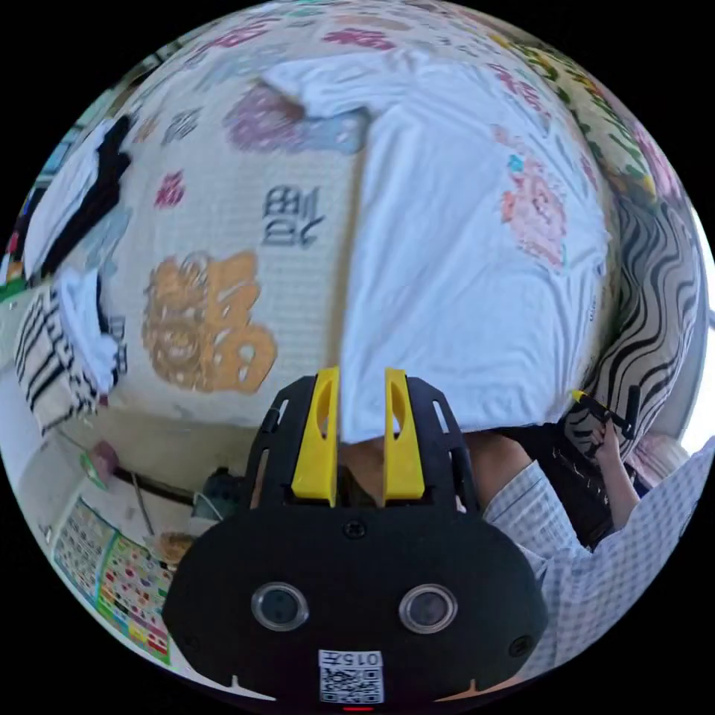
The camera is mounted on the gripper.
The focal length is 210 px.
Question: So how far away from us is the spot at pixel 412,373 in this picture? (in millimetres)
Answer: ~294 millimetres

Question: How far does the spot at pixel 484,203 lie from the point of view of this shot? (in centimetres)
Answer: ~21.5 centimetres

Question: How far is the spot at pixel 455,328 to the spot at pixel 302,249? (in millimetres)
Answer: ~229 millimetres

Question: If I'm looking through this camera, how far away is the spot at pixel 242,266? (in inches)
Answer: ~8.1 inches

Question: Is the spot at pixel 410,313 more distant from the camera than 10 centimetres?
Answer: yep

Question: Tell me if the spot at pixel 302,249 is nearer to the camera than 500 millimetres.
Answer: yep

